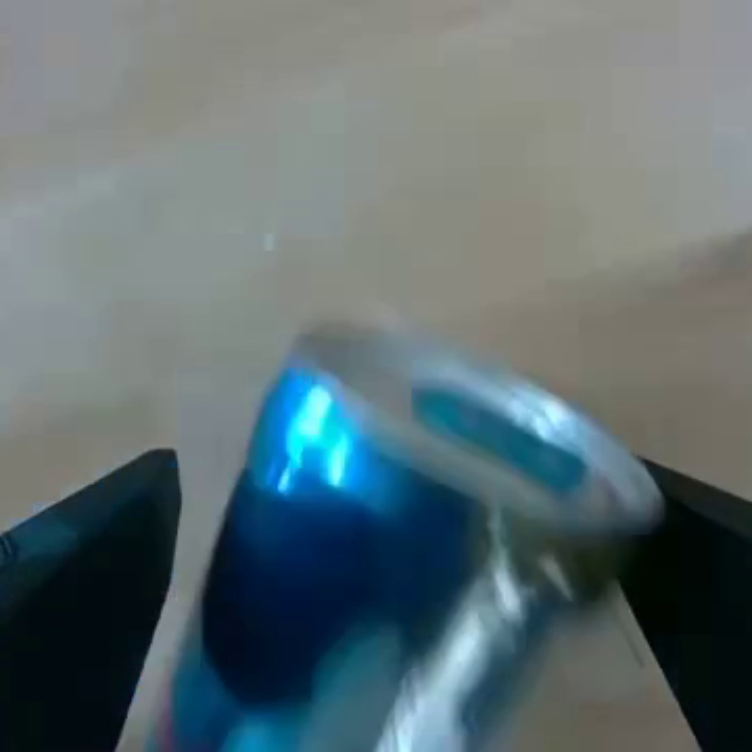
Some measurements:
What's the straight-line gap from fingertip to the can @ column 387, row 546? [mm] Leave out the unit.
26
